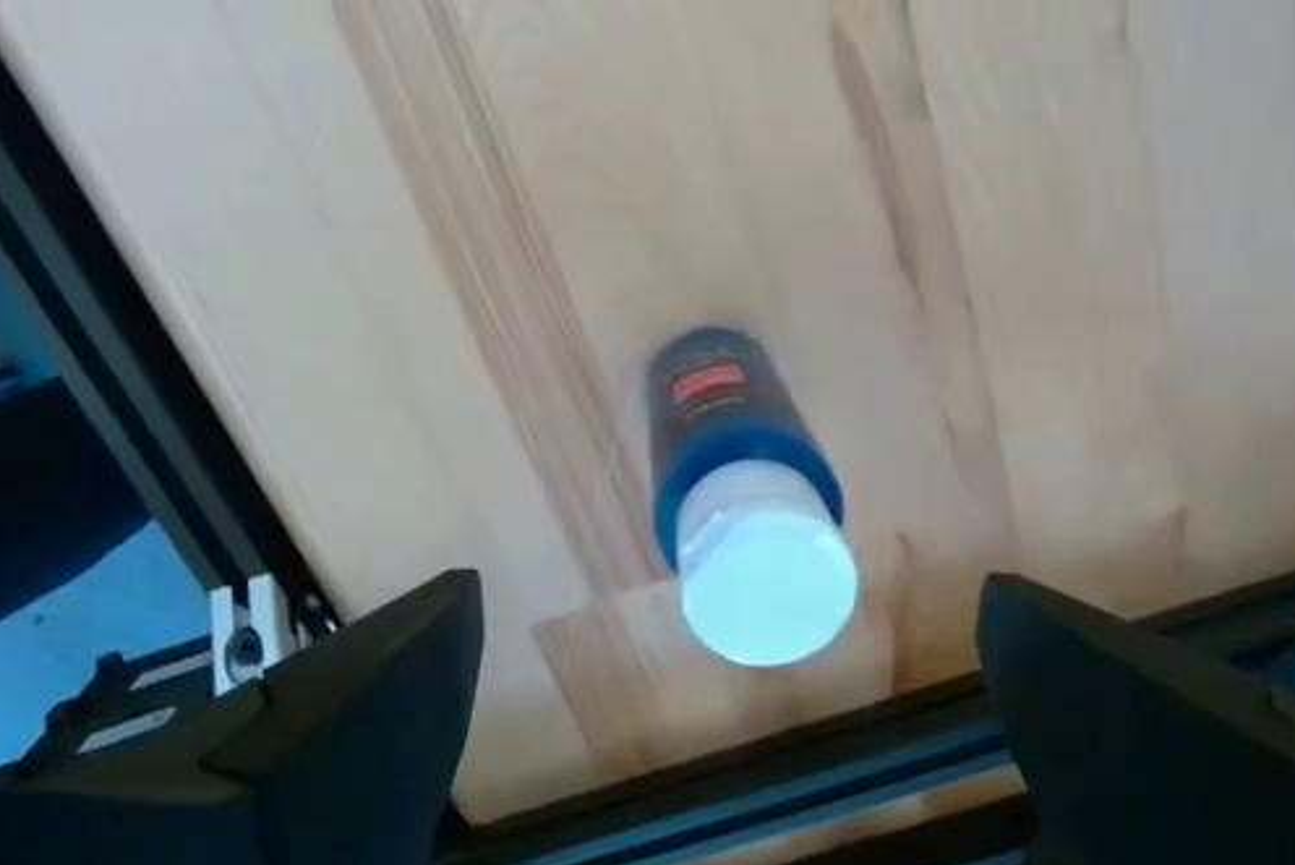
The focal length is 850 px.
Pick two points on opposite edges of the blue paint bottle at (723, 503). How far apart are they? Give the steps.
Real size ≈ 3.2 cm
Edge pixels: (656, 529), (830, 464)
Size in pixels = sqrt((830 - 656)^2 + (529 - 464)^2) = 186 px
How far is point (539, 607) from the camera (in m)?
0.242
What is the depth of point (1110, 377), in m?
0.221
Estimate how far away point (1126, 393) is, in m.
0.222
